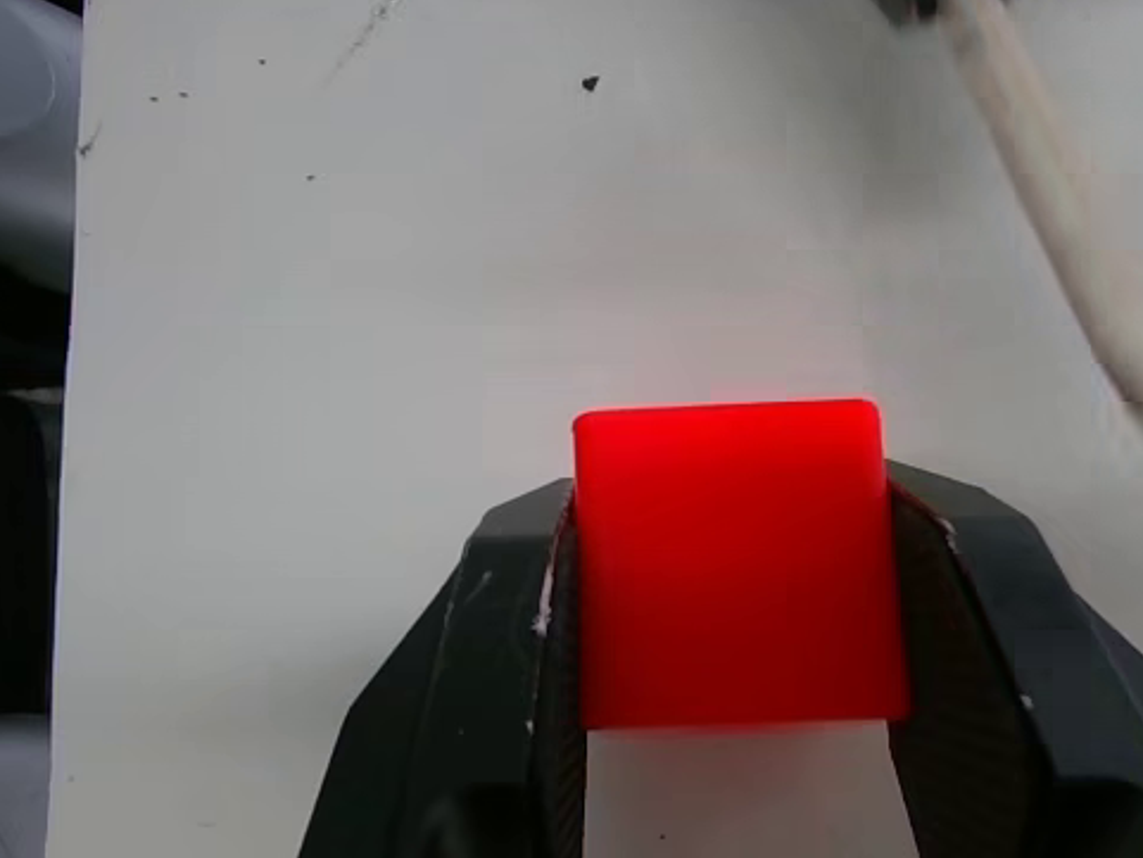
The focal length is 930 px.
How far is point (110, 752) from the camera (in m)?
0.105
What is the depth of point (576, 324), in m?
0.116
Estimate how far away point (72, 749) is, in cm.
10.5
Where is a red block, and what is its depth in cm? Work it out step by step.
Location: (733, 521)
Edge pixels: (732, 407), (746, 725)
Size in pixels = √((746 − 732)² + (725 − 407)²) = 318 px
Actual size ≈ 2.8 cm
Distance from the camera = focal length × actual size / size in pixels = 930 × 2.8 / 318 = 8.2 cm
